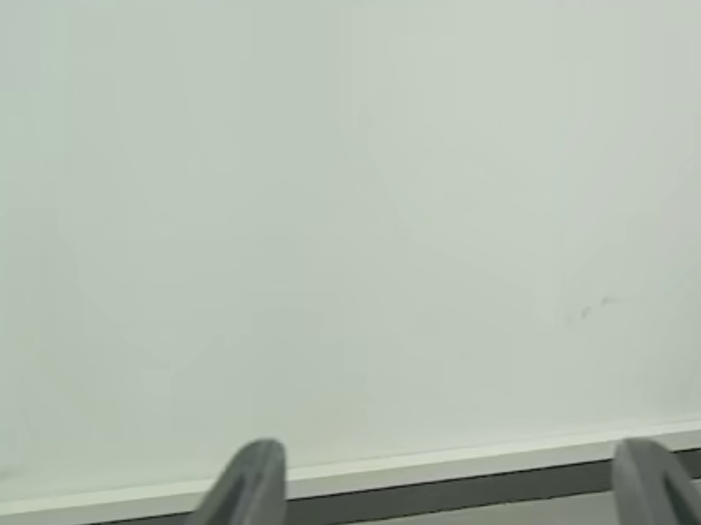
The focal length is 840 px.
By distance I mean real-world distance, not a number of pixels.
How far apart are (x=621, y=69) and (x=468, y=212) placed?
14.5 centimetres

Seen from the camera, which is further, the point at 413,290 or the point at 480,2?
the point at 413,290

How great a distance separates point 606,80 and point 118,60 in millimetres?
323

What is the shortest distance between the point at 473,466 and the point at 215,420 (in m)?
0.227

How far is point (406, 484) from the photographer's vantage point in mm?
734

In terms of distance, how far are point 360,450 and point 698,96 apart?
0.386m

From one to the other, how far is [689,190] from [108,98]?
42.2 centimetres

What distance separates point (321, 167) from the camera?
603 mm

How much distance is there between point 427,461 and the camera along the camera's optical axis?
708 mm

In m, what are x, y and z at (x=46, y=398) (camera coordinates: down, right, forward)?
(0.104, -0.230, 0.651)

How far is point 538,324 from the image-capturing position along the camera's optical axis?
0.674 m

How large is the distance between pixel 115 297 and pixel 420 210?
22.9 cm

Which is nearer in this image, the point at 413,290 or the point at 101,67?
the point at 101,67

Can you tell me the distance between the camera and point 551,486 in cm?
75.2

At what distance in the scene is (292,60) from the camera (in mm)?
573

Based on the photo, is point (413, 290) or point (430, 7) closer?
point (430, 7)

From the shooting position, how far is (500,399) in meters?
0.700

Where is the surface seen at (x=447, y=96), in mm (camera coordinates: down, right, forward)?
(-112, 69, 593)

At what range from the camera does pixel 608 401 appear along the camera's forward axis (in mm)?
715

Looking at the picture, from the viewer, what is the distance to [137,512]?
69.4 cm

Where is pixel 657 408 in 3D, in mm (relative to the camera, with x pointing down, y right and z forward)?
(129, 283, 725)
